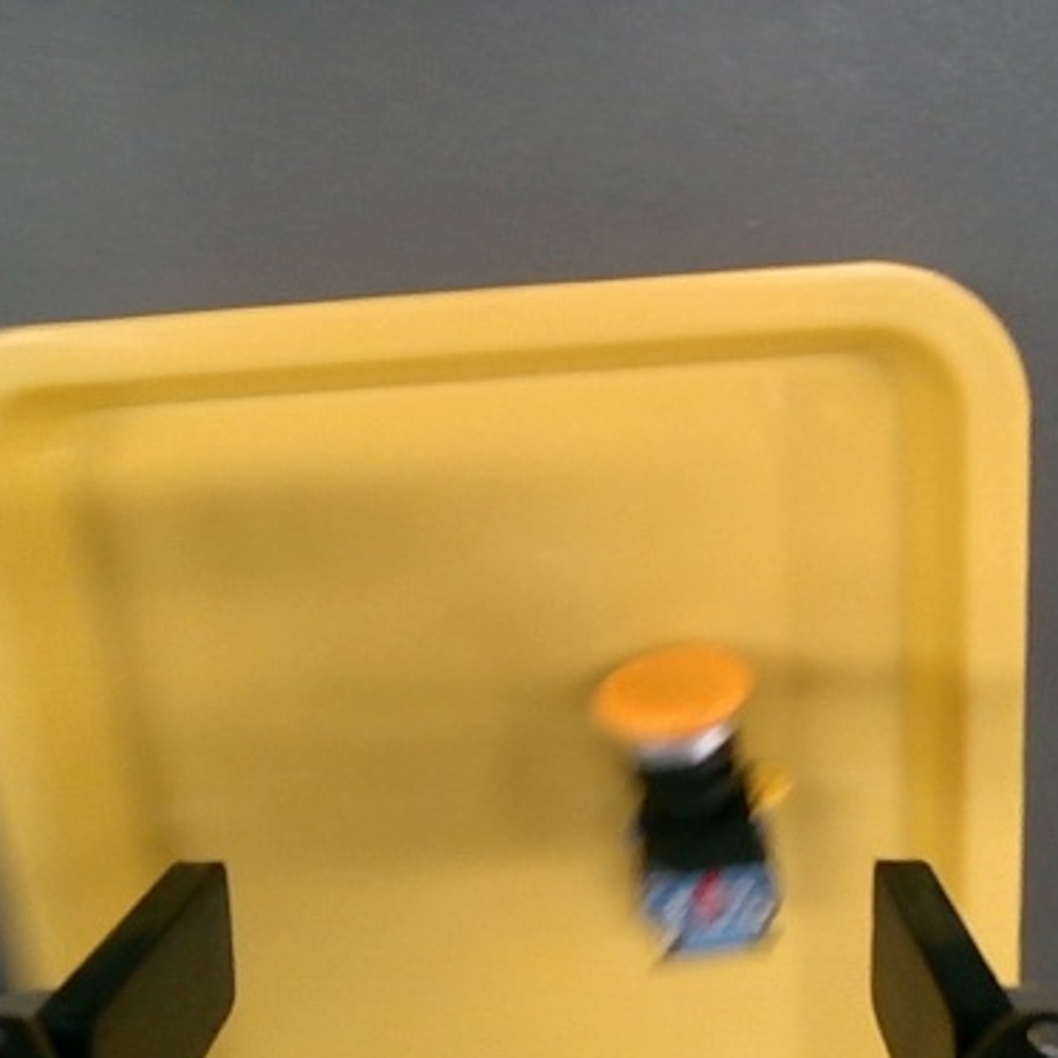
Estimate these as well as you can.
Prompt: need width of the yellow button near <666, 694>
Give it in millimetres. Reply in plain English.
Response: The real width of the yellow button near <666, 694> is roughly 43mm.

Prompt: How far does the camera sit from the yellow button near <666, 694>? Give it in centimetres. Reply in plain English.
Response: The estimated depth of the yellow button near <666, 694> from the camera is 27.7cm.

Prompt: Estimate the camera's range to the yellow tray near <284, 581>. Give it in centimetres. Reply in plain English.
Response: The distance between the lens and the yellow tray near <284, 581> is 29.3cm.

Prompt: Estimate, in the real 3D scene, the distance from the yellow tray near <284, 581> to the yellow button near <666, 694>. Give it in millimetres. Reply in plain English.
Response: Taking depth into account, the yellow tray near <284, 581> and the yellow button near <666, 694> are 106mm apart.

